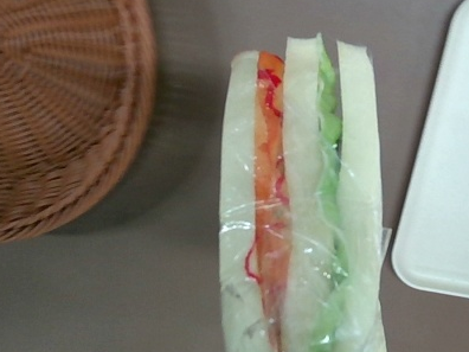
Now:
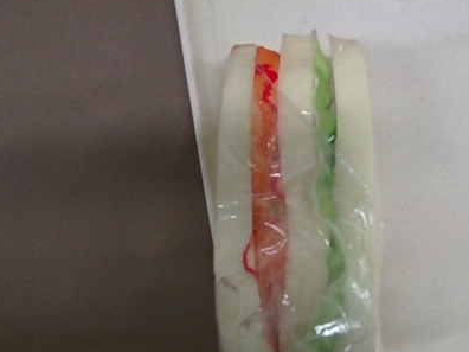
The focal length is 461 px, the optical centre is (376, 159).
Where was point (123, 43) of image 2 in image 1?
[410, 41]
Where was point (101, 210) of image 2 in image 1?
hidden
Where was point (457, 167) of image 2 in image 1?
out of view
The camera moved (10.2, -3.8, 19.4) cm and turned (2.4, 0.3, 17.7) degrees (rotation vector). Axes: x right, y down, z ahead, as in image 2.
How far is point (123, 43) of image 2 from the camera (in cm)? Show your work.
Match in image 1: (410, 41)
Lens distortion: small
With the camera's turn undone = (410, 41) rotated by (-2.4, -0.3, -17.7) degrees = (373, 57)
Disparity in x = 373 - 123 = 250 px
Pixels from centre = 373 - 376 = -3 px
Depth = (focal length * move right - pixels from centre * move ahead) / disparity = (461 * 10.2 - (-3) * 19.4) / 250 = (4702.2 - (-58.2)) / 250 = 4760.4 / 250 = 19.0 cm
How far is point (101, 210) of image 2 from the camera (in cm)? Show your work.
Match in image 1: hidden, so can't triangulate
Estimated depth ~ 19.8 cm
